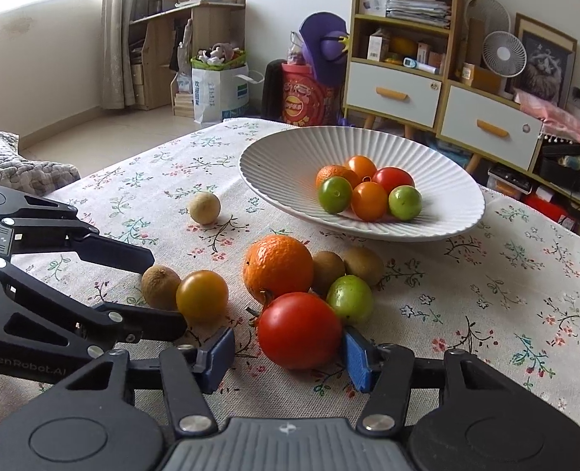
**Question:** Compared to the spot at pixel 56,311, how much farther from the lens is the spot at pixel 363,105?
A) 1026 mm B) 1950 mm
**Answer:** A

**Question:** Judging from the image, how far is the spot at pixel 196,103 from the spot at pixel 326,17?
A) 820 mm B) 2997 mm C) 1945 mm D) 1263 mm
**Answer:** A

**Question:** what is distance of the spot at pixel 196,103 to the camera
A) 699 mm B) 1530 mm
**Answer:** B

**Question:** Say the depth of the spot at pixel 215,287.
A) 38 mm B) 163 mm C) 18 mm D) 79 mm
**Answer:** B

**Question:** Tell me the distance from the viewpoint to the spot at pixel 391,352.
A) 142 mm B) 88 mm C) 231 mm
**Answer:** B

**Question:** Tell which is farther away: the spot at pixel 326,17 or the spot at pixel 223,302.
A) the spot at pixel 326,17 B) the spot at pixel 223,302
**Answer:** A

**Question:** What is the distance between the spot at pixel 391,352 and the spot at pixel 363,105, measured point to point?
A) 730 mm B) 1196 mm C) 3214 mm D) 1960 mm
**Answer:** B

